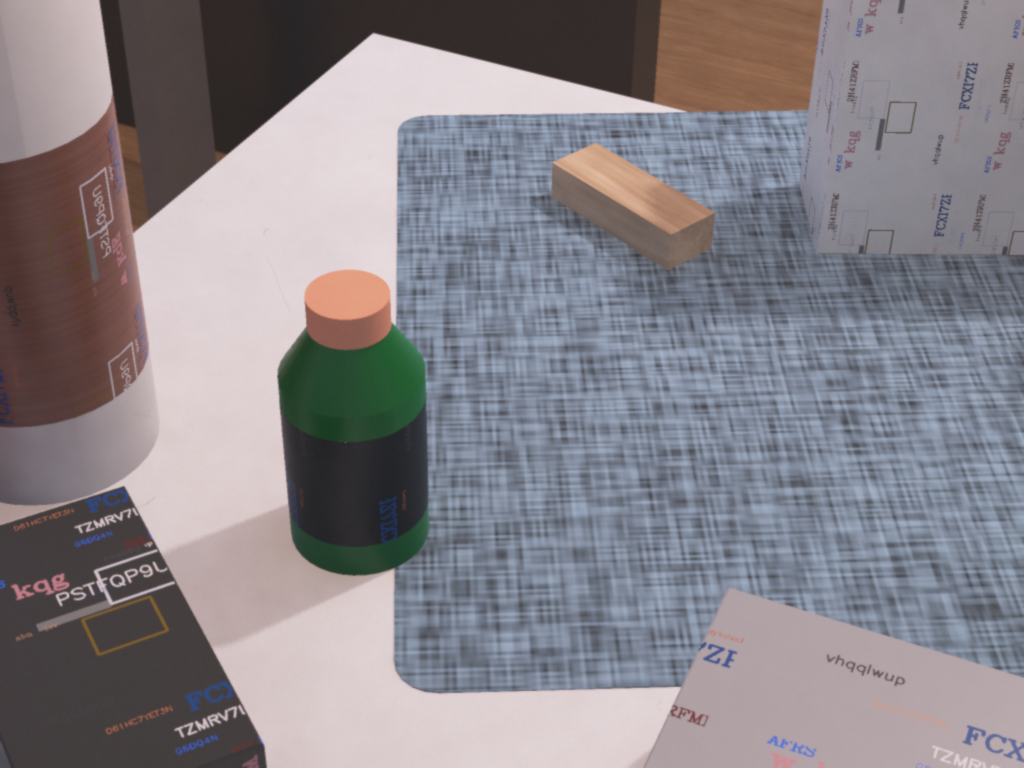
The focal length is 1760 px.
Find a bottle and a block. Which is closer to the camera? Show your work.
Bottle: pixel (354, 430), depth ≈ 61.9 cm
Block: pixel (633, 206), depth ≈ 82.9 cm
Comparison: 61.9 < 82.9
Answer: bottle
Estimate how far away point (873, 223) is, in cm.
82.4
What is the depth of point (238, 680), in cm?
62.3
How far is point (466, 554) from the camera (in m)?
0.673
